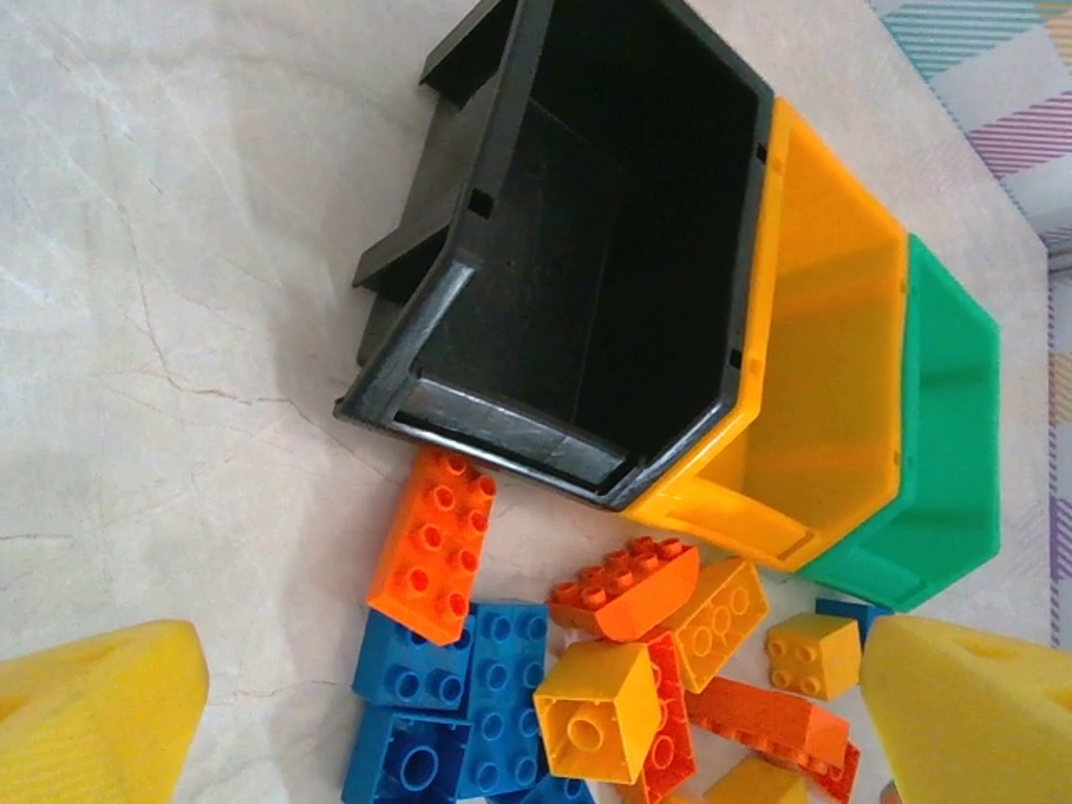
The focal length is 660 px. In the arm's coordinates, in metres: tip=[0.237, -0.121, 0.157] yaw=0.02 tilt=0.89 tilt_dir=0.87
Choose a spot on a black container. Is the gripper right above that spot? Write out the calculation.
Black container: at (553, 339)
Going straight down, the gripper lands at: (241, 581)
Error right in the picture: about 0.121 m
Error up in the picture: about 0.095 m
Picture right, in the arm's axes = (cos(yaw), sin(yaw)) = (cos(0.02), sin(0.02)) = (1.000, 0.020)
Picture up, in the arm's axes = (-sin(yaw), cos(yaw)) = (-0.020, 1.000)
Move = error right * picture right + error up * picture up = 0.121 * (1.000, 0.020) + 0.095 * (-0.020, 1.000) = (0.119, 0.097) m
New position = tip + move = (0.237, -0.121) + (0.119, 0.097) = (0.356, -0.024) m
Distance to move = sqrt(0.119^2 + 0.097^2) = 0.154 m
Lined up (within 0.02 m)? 0.154 >= 0.02, so no
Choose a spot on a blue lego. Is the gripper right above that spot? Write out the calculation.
Blue lego: at (404, 670)
Going straight down, the gripper lands at: (241, 581)
Error right in the picture: about 0.044 m
Error up in the picture: about -0.029 m
Picture right, in the arm's axes = (cos(yaw), sin(yaw)) = (cos(0.02), sin(0.02)) = (1.000, 0.020)
Picture up, in the arm's axes = (-sin(yaw), cos(yaw)) = (-0.020, 1.000)
Move = error right * picture right + error up * picture up = 0.044 * (1.000, 0.020) + (-0.029) * (-0.020, 1.000) = (0.045, -0.028) m
New position = tip + move = (0.237, -0.121) + (0.045, -0.028) = (0.282, -0.149) m
Distance to move = sqrt(0.045^2 + (-0.028)^2) = 0.053 m
Lined up (within 0.02 m)? 0.053 >= 0.02, so no
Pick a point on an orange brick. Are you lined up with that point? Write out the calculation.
Orange brick: at (429, 560)
Going straight down, the gripper lands at: (241, 581)
Error right in the picture: about 0.050 m
Error up in the picture: about 0.005 m
Picture right, in the arm's axes = (cos(yaw), sin(yaw)) = (cos(0.02), sin(0.02)) = (1.000, 0.020)
Picture up, in the arm's axes = (-sin(yaw), cos(yaw)) = (-0.020, 1.000)
Move = error right * picture right + error up * picture up = 0.050 * (1.000, 0.020) + 0.005 * (-0.020, 1.000) = (0.050, 0.006) m
New position = tip + move = (0.237, -0.121) + (0.050, 0.006) = (0.287, -0.115) m
Distance to move = sqrt(0.050^2 + 0.006^2) = 0.050 m
Lined up (within 0.02 m)? 0.050 >= 0.02, so no
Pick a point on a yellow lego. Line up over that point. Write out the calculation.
Yellow lego: at (597, 702)
Going straight down, the gripper lands at: (241, 581)
Error right in the picture: about 0.107 m
Error up in the picture: about -0.045 m
Picture right, in the arm's axes = (cos(yaw), sin(yaw)) = (cos(0.02), sin(0.02)) = (1.000, 0.020)
Picture up, in the arm's axes = (-sin(yaw), cos(yaw)) = (-0.020, 1.000)
Move = error right * picture right + error up * picture up = 0.107 * (1.000, 0.020) + (-0.045) * (-0.020, 1.000) = (0.108, -0.043) m
New position = tip + move = (0.237, -0.121) + (0.108, -0.043) = (0.345, -0.164) m
Distance to move = sqrt(0.108^2 + (-0.043)^2) = 0.116 m
Lined up before the move (within 0.02 m)? 0.116 >= 0.02, so no
